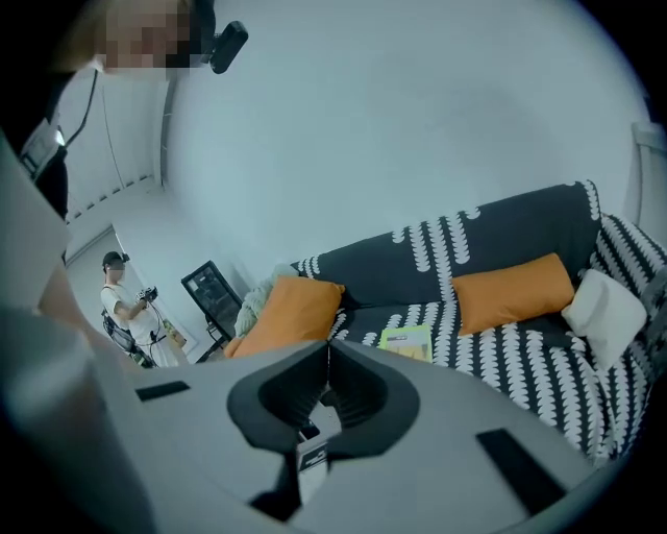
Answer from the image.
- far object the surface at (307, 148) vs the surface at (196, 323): the surface at (196, 323)
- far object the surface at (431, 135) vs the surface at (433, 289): the surface at (433, 289)
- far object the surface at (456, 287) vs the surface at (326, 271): the surface at (326, 271)
